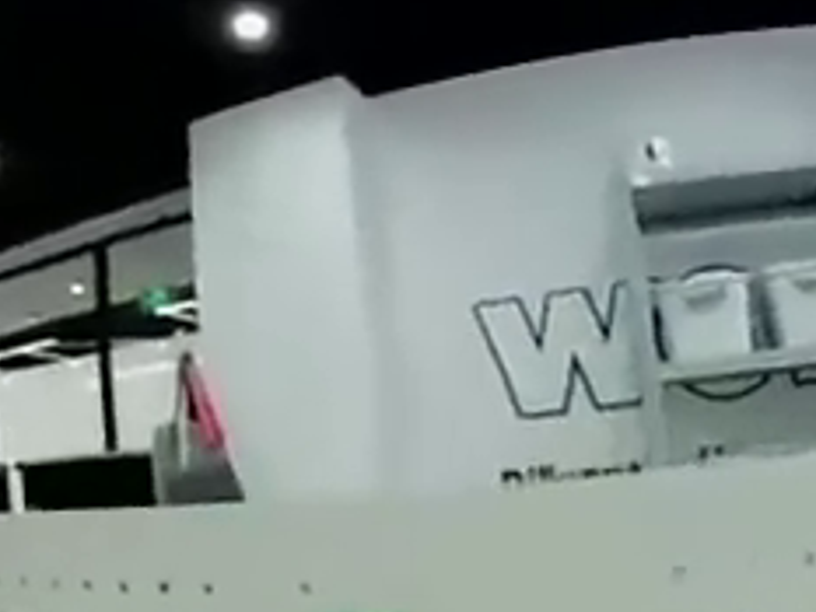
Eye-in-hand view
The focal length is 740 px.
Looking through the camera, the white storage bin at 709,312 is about 198cm away.
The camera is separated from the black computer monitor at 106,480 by 346cm.
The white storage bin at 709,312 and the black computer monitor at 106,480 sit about 279cm from each other.
